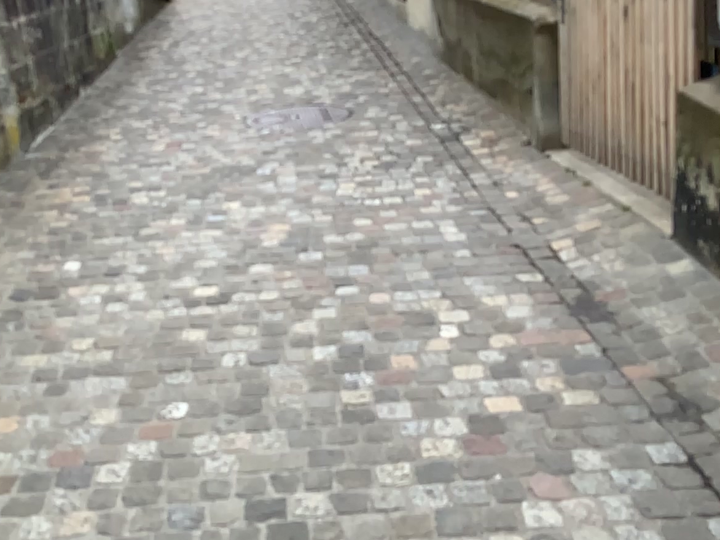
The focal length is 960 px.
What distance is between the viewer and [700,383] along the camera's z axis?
2820 mm

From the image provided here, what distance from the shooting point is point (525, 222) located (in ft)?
13.8

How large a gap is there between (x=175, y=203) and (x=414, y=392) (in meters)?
2.21

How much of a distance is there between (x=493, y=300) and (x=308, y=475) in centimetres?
121

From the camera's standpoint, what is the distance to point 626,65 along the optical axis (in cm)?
417

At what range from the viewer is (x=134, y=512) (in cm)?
237

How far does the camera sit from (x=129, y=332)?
3.32 meters

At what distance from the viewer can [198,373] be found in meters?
3.01

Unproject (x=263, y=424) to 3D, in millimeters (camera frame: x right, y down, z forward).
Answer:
(-275, 436, 2728)

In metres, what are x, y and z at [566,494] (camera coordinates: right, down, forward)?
(0.49, 0.53, 2.40)

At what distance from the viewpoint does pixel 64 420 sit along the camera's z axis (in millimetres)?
2790

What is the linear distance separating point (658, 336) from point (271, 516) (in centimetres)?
141

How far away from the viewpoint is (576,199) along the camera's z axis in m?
4.40

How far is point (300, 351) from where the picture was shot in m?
3.14

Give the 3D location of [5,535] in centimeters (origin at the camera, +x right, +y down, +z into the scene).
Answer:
(-86, 64, 230)
